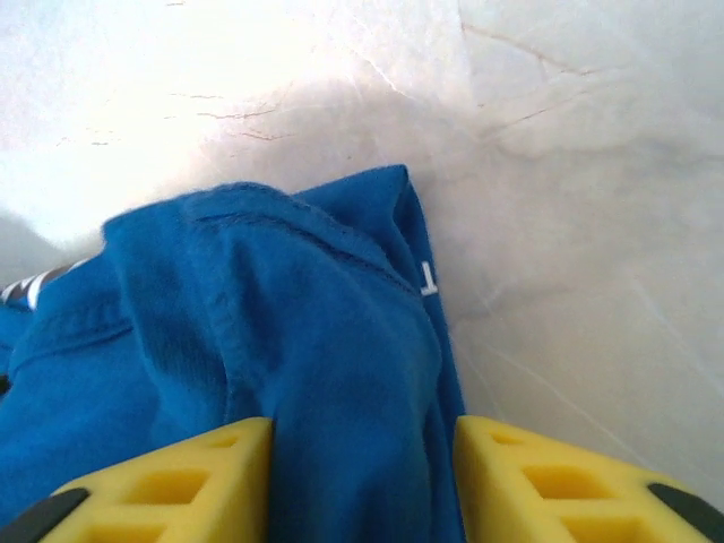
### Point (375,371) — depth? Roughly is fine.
0.08 meters.

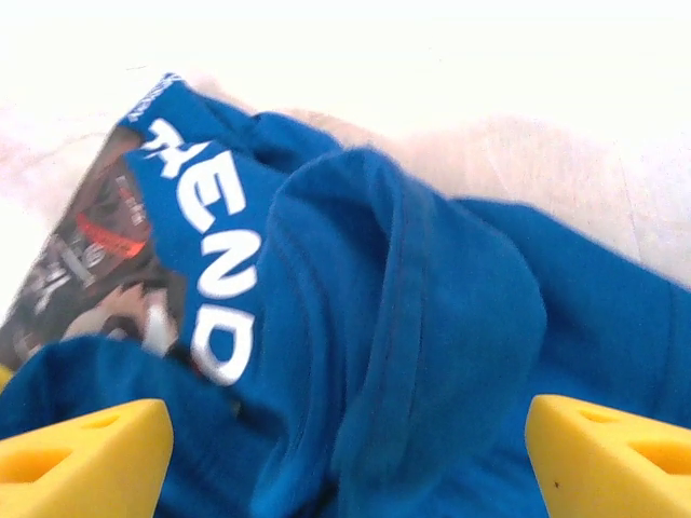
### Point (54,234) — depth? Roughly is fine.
0.23 meters.

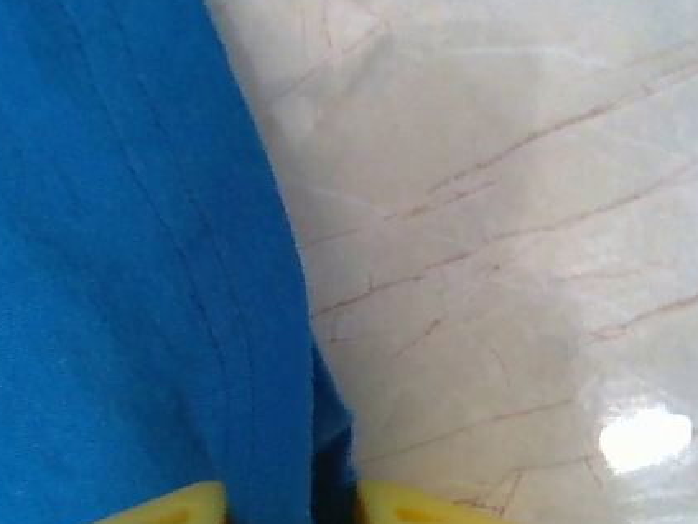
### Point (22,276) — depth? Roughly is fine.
0.09 meters.

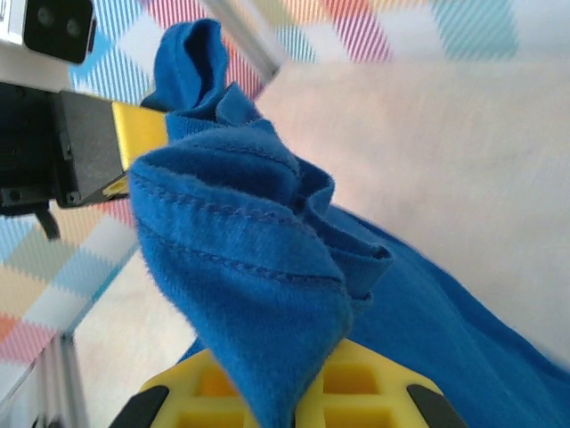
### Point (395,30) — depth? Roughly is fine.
0.48 meters.

